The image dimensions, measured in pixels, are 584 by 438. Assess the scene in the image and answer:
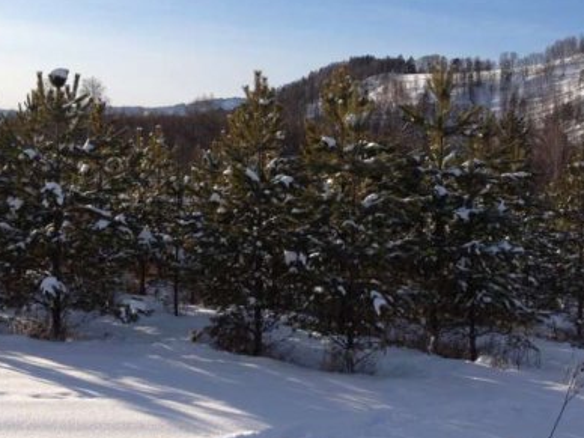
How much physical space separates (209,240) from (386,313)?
351cm

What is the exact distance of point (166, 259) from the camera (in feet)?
53.0

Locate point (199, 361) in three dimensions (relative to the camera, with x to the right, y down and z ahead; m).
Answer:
(-1.46, 2.26, 10.08)

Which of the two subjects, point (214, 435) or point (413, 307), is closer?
point (214, 435)

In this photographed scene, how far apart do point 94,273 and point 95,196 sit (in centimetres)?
150

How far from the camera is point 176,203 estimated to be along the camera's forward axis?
18871 mm

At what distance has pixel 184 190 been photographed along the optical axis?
17.4m

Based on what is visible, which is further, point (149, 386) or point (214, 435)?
point (149, 386)

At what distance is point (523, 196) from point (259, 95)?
7.28 metres

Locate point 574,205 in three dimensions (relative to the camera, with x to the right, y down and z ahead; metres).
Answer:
(8.36, -0.40, 18.51)

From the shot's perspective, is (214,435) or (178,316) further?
(178,316)

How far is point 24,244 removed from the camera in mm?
11524

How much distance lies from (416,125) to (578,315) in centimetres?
841

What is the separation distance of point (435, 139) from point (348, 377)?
6093 millimetres

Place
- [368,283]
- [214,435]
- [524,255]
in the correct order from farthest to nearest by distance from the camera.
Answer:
[524,255] → [368,283] → [214,435]

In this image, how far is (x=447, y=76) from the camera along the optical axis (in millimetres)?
13664

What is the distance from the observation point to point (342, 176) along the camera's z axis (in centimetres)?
1187

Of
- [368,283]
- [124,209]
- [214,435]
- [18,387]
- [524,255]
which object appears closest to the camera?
[214,435]

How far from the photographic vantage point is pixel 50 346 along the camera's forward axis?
10242 mm

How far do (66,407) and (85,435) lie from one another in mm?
947

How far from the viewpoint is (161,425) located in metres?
6.31

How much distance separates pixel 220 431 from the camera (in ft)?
20.8

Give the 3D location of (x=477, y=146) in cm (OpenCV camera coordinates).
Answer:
(431, -167, 1450)
